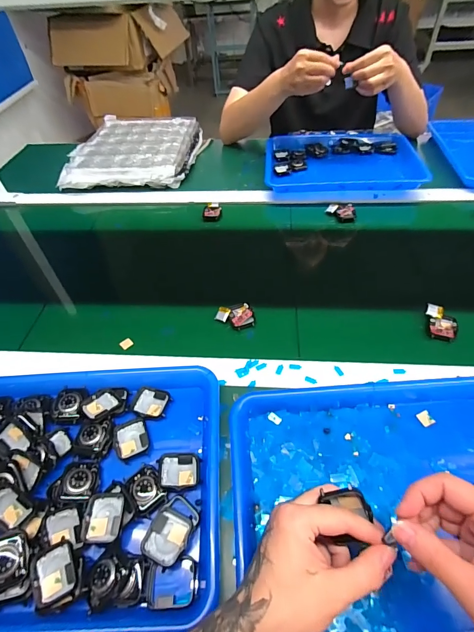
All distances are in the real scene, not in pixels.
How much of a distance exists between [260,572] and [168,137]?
2.842ft

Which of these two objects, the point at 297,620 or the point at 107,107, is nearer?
the point at 297,620

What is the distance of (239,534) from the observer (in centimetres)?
31.0

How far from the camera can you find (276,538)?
245 millimetres

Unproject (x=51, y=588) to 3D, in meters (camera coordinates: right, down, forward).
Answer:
(-0.165, 0.243, 0.299)

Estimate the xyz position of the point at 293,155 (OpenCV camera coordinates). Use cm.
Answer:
(13.1, -37.6, 78.5)

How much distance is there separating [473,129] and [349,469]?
1000 millimetres

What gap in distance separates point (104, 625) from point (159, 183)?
2.373ft

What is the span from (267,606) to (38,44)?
7.577ft

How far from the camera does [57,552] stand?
317 millimetres

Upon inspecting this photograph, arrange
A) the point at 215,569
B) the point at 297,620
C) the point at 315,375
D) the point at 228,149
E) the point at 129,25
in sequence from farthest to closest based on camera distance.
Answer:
the point at 129,25 > the point at 228,149 > the point at 315,375 > the point at 215,569 > the point at 297,620

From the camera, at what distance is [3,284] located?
857mm

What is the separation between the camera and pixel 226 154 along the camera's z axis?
869 mm

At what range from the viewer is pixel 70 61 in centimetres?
159.0

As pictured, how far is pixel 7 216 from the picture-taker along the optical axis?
78.2 centimetres

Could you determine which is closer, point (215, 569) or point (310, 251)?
point (215, 569)

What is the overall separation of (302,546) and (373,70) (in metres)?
0.754

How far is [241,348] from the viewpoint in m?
0.475

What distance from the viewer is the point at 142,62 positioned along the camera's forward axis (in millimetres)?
1583

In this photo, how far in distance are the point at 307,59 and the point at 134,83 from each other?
1.364 m

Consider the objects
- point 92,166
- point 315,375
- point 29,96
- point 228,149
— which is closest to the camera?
point 315,375

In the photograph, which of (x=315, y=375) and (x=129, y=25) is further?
(x=129, y=25)

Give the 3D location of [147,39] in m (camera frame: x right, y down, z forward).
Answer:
(-0.405, -1.253, 1.524)
